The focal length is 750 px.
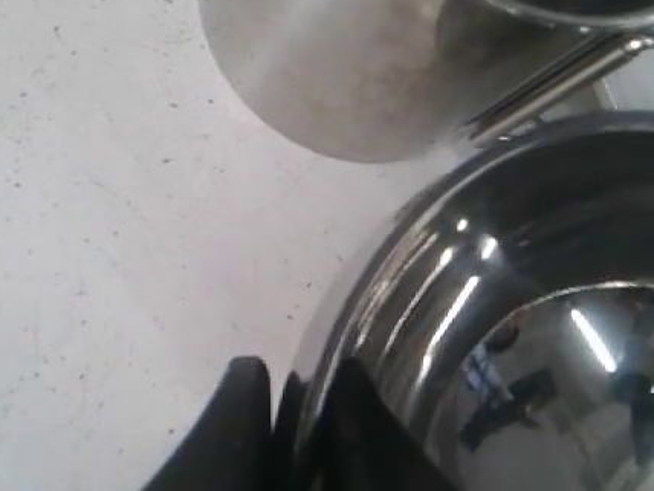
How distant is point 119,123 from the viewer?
15.7 cm

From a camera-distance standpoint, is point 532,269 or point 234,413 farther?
point 532,269

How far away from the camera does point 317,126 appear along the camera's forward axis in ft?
0.523

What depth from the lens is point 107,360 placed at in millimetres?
147

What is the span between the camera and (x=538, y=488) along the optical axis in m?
0.149

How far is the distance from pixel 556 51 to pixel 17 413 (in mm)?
114

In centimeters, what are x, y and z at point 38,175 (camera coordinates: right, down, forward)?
(-5.8, -1.4, 14.9)

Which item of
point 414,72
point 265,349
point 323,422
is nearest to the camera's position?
point 323,422

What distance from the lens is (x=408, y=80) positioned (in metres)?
0.133

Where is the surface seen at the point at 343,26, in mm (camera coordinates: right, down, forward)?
(3, -36, 124)

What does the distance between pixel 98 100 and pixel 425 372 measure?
0.087 m

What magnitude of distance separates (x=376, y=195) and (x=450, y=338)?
4.3 centimetres

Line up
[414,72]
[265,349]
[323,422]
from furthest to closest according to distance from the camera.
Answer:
[265,349], [414,72], [323,422]

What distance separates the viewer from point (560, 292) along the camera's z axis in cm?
15.5

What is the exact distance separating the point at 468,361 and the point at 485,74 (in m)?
0.056

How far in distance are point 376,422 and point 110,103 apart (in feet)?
0.316

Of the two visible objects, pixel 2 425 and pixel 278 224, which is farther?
pixel 278 224

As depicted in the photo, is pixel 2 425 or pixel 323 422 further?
pixel 2 425

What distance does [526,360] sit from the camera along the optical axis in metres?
0.153

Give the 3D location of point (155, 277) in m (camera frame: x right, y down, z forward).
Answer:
(-0.035, 0.007, 0.153)

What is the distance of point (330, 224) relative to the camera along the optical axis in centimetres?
16.9

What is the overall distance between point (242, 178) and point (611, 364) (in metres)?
0.085

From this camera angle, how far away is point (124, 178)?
155mm
